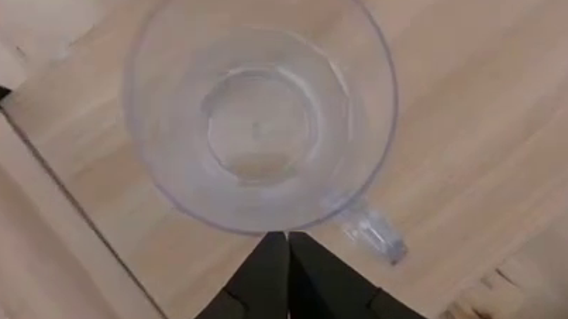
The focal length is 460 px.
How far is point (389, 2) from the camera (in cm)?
22.0
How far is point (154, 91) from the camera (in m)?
0.217
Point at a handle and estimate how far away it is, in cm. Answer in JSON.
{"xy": [367, 226], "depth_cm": 21.6}
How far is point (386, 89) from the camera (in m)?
0.219
